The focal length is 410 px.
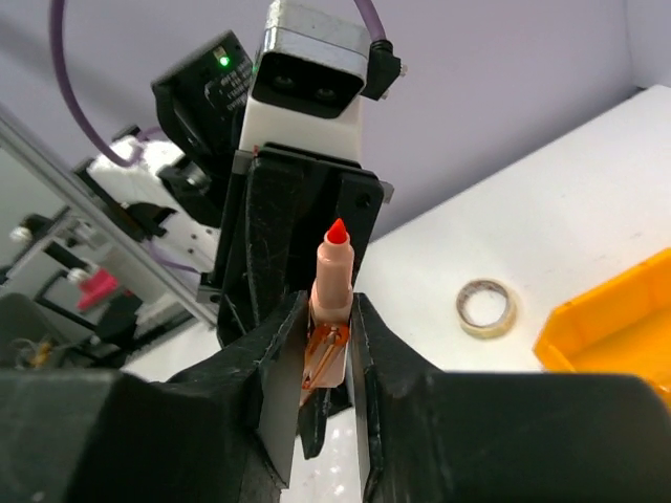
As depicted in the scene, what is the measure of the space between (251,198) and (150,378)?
88.3cm

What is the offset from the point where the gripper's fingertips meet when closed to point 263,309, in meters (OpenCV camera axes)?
(-0.029, 0.007, 0.027)

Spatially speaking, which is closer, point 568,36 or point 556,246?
point 556,246

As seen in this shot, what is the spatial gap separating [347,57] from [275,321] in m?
0.10

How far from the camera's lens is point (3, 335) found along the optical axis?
2.12 meters

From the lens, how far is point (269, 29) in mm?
148

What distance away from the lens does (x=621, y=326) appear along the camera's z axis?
0.47 meters

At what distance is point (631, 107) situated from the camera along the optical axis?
2.451ft

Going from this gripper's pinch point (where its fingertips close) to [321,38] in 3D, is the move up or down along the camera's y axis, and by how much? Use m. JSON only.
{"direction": "up", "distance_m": 0.097}

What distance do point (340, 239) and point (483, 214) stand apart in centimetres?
68.7

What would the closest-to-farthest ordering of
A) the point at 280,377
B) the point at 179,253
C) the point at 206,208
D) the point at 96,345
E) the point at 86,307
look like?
the point at 280,377 < the point at 206,208 < the point at 179,253 < the point at 86,307 < the point at 96,345

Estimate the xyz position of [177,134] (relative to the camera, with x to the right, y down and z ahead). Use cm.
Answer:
(-10.6, -7.2, 25.9)

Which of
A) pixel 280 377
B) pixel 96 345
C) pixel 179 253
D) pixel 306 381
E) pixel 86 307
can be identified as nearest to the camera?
pixel 280 377

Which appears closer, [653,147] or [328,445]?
[328,445]

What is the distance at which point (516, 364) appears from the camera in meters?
0.52

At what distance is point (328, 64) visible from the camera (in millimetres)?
152

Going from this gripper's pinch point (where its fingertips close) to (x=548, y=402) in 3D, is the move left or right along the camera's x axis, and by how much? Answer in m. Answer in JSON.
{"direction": "right", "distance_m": 0.022}

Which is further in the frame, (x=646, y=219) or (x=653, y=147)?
(x=653, y=147)

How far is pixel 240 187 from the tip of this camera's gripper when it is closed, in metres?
0.08

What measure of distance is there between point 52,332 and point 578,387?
2869 mm

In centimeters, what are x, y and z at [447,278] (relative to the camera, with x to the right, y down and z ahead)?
(17.0, 4.9, 68.1)

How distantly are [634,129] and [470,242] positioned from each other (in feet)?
1.13

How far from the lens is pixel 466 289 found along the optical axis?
2.063ft

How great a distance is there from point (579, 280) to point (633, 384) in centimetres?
59.8

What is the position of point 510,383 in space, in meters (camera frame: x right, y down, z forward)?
(0.014, 0.011, 0.034)

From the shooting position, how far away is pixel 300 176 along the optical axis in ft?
0.58

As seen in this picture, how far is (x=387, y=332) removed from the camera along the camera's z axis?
104 millimetres
